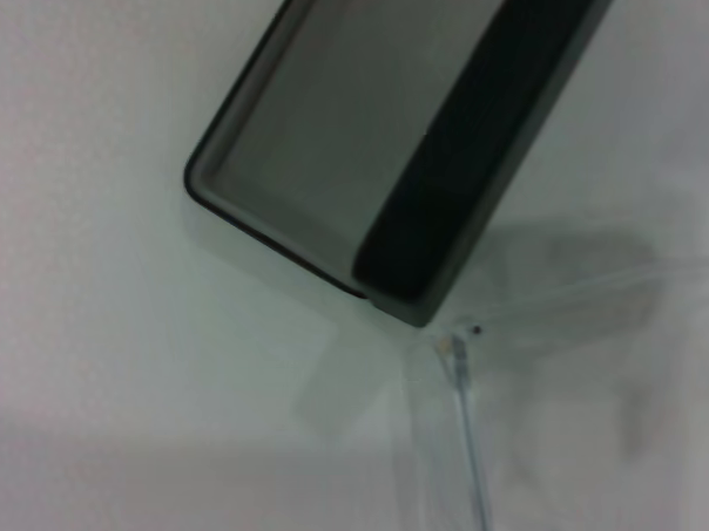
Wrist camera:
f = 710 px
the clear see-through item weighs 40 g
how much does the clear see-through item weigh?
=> 40 g
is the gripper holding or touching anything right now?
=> i can't tell for sure, since no gripper fingers are clearly visible.
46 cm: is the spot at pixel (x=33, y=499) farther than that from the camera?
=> no
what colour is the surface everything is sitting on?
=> pale grey or off-white
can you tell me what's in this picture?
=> a blurry view of a grey and black rounded rectangular object at the top and something clear and see-through at the lower right, over a pale surface.
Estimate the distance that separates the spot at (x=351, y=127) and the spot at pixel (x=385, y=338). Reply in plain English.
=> Roughly 6.9 cm in a straight line.
